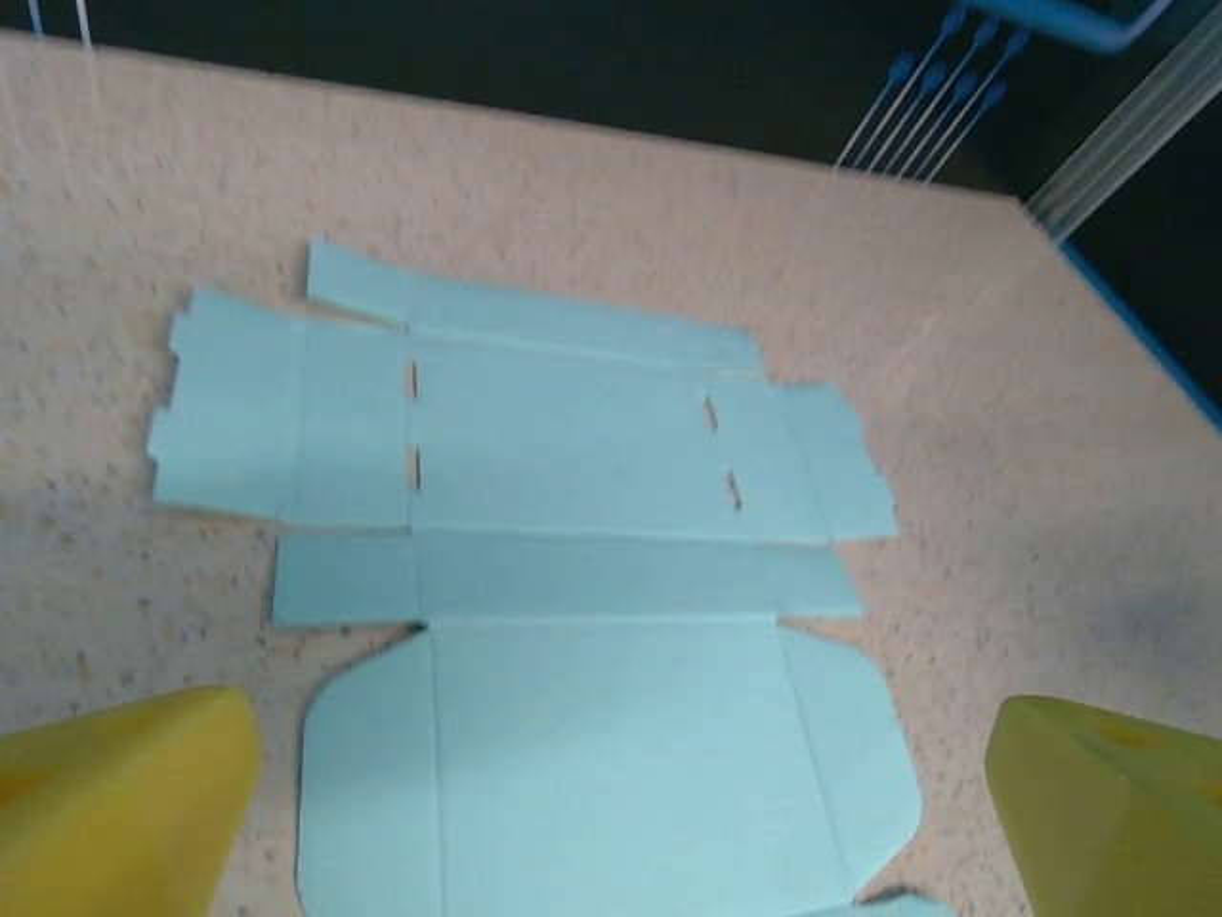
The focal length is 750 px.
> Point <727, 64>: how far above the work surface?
0.059 meters
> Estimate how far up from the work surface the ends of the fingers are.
0.156 meters
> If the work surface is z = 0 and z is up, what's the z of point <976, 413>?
0.000 meters
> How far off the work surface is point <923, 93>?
0.072 meters
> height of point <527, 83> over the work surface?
0.021 meters
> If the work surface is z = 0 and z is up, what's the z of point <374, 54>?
0.022 meters
